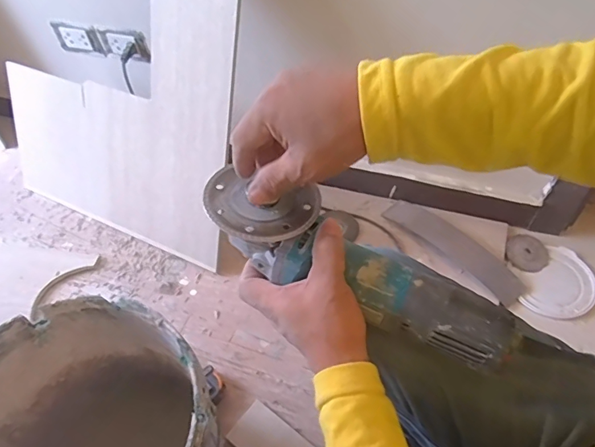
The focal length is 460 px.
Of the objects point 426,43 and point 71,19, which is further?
point 71,19

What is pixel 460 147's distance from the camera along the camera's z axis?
31.1 centimetres

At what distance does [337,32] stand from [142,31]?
44.6 cm

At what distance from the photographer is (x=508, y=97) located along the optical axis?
11.04 inches

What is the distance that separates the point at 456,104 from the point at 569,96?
6.7 centimetres

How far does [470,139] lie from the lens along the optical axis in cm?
30.4

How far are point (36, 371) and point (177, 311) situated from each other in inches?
13.03

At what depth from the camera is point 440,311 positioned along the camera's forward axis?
1.150 ft

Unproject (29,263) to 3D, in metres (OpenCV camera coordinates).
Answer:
(-0.599, 0.092, 1.033)

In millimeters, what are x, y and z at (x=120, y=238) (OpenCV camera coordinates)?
(-408, 36, 1064)

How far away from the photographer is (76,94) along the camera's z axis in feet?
3.24

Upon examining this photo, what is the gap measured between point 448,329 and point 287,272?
0.451ft

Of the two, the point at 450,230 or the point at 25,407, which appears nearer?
the point at 25,407

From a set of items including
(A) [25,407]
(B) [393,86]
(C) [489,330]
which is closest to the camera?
(B) [393,86]

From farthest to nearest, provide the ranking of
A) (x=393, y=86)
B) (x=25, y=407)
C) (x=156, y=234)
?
1. (x=156, y=234)
2. (x=25, y=407)
3. (x=393, y=86)

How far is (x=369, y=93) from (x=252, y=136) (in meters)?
0.09

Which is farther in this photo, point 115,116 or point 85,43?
point 85,43

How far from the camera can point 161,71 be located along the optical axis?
876mm

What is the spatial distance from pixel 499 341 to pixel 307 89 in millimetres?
234

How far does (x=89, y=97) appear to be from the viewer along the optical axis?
3.189ft

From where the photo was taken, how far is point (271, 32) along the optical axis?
882 millimetres

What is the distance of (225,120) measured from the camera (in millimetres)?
846

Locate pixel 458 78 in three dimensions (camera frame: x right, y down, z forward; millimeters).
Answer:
(97, -87, 278)
